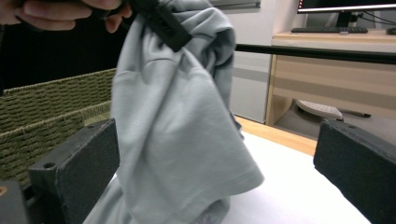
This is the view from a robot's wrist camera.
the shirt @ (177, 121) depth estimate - 188 mm.
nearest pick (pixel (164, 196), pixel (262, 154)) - Pixel (164, 196).
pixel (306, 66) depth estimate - 1317 mm.
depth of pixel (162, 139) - 191 mm.
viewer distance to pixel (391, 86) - 1080 mm.
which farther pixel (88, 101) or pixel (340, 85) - Pixel (340, 85).
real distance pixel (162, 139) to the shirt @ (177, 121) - 23 mm.
